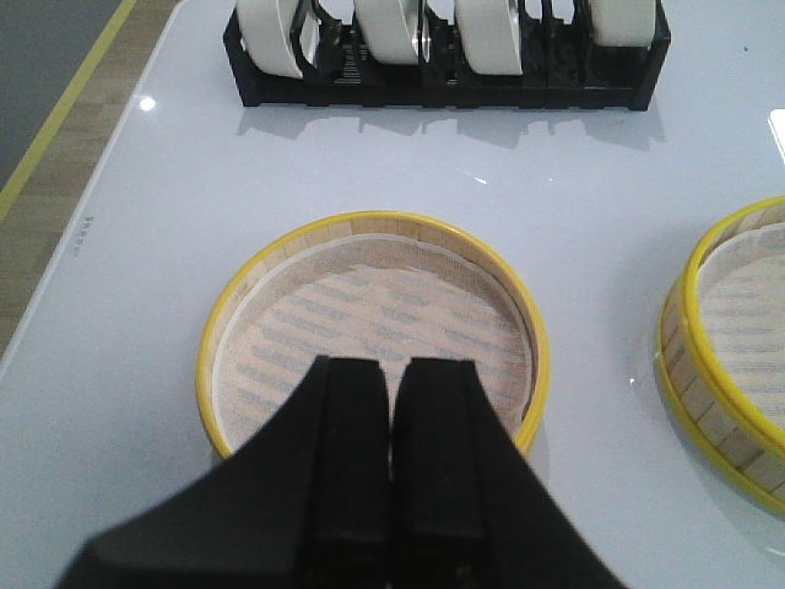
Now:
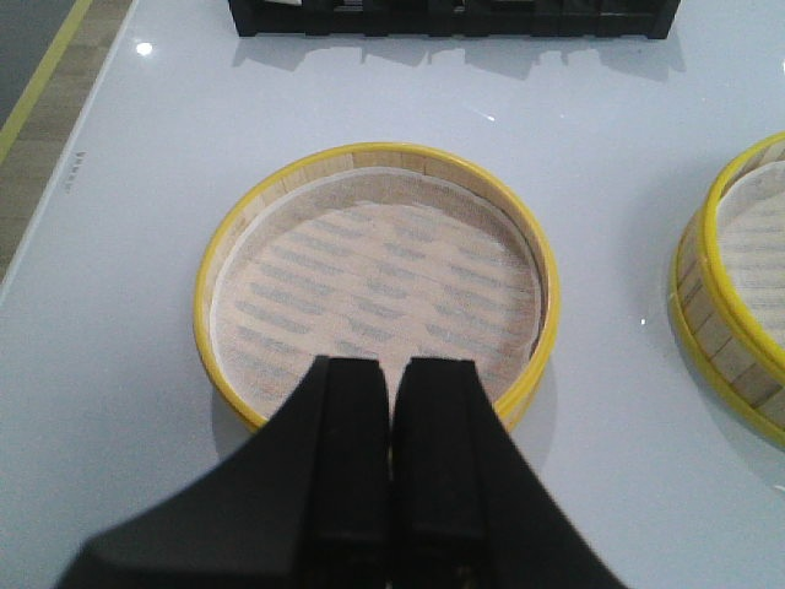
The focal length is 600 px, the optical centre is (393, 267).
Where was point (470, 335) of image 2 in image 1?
hidden
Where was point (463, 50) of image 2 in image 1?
[455, 121]
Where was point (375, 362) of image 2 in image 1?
on the gripper
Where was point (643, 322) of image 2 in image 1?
[631, 384]
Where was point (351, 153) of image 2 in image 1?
[349, 221]
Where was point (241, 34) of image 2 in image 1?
[245, 105]
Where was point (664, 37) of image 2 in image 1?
[644, 109]
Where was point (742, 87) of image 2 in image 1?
[720, 156]
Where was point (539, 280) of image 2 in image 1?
[529, 344]
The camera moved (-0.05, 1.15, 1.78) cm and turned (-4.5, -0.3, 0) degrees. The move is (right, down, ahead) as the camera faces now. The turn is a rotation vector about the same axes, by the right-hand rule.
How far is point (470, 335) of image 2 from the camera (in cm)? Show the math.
Same point in image 1: hidden, so can't triangulate
Depth ≈ 37.9 cm
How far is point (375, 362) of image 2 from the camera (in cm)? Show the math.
Same point in image 1: it moves with the camera, so can't triangulate
Depth ≈ 11.1 cm
